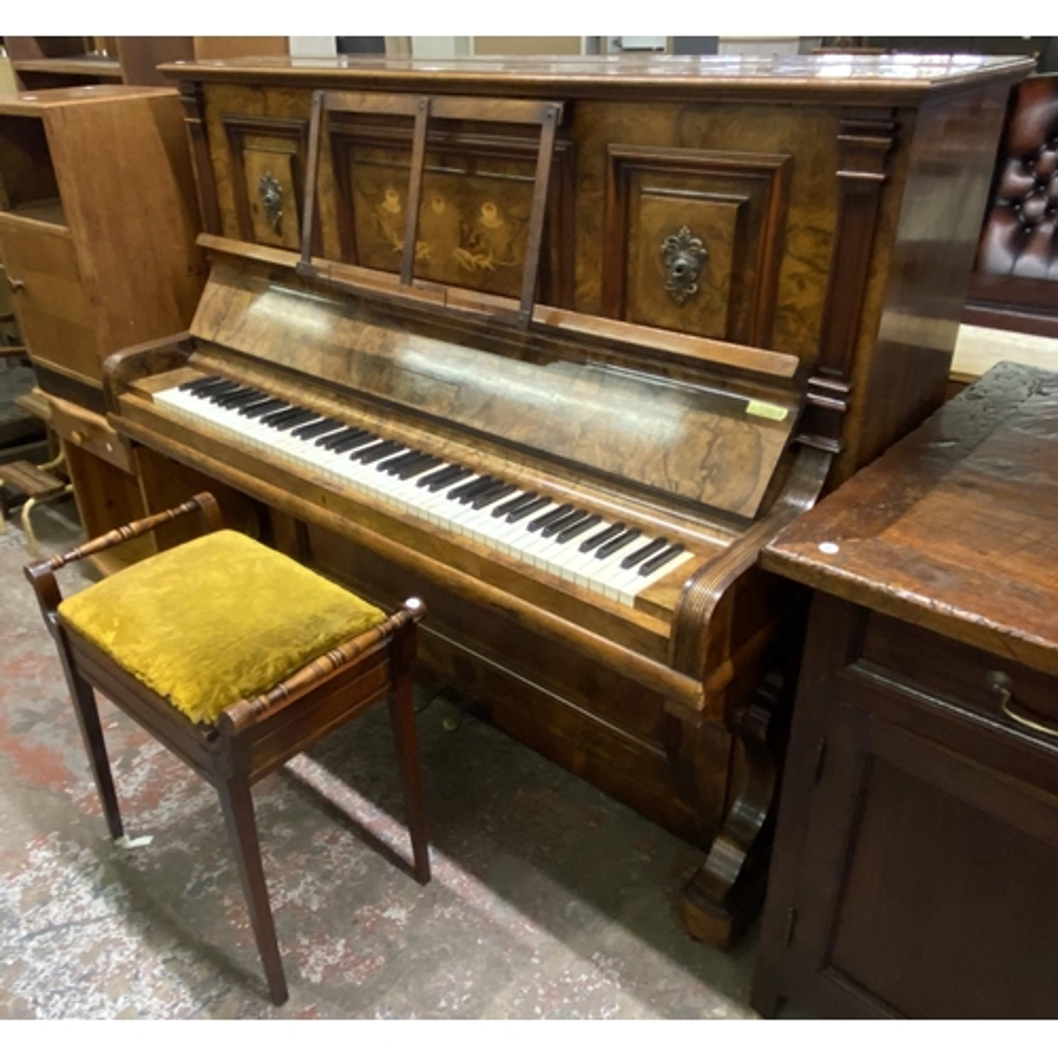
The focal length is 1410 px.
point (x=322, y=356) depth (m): 2.7
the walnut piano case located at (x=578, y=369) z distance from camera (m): 2.4
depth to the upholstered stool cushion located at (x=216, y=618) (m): 2.3
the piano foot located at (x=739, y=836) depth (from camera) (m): 2.4
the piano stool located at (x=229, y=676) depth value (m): 2.2
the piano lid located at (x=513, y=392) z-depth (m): 2.4
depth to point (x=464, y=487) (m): 2.4
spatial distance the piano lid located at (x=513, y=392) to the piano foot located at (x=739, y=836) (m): 0.9
